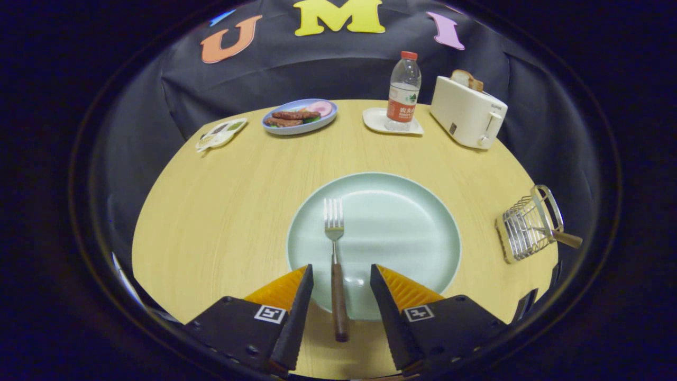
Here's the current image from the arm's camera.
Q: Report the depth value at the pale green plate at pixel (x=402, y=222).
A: 21.6 cm
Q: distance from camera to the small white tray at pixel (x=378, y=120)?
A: 39.3 cm
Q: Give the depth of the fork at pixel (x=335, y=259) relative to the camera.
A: 17.8 cm
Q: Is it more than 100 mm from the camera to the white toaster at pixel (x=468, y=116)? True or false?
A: true
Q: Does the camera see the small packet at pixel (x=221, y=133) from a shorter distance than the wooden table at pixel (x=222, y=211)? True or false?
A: false
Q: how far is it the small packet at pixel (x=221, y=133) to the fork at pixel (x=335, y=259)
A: 51.3 cm
